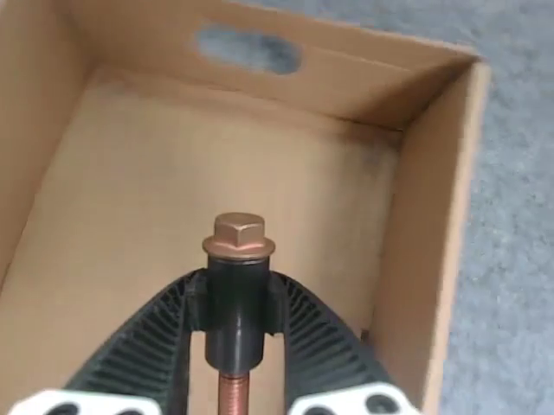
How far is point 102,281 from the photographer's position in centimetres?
19.1

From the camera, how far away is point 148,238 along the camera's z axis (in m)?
0.196

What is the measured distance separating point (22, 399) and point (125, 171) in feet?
0.385

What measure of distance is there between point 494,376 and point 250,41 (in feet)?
0.698

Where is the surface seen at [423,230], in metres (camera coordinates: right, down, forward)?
(0.053, 0.009, 0.148)

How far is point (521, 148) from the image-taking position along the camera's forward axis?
21.0cm

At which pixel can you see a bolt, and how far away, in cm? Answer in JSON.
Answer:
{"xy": [240, 238], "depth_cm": 10.9}

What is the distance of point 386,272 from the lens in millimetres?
180

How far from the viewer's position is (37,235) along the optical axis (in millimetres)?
195

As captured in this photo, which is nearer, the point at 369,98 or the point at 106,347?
the point at 106,347

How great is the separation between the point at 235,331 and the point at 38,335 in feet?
0.424

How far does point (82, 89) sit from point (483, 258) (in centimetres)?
22.8

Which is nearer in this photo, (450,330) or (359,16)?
(450,330)

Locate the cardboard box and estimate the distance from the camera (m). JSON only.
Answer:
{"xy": [346, 82], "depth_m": 0.186}

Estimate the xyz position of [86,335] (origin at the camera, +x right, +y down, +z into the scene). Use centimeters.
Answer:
(-9.3, 6.1, 18.6)

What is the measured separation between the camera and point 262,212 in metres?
0.199

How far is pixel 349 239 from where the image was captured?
19.6 cm

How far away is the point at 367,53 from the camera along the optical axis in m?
0.165

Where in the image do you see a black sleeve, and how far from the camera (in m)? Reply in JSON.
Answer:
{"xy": [235, 312], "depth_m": 0.112}

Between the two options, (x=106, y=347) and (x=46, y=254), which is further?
(x=46, y=254)
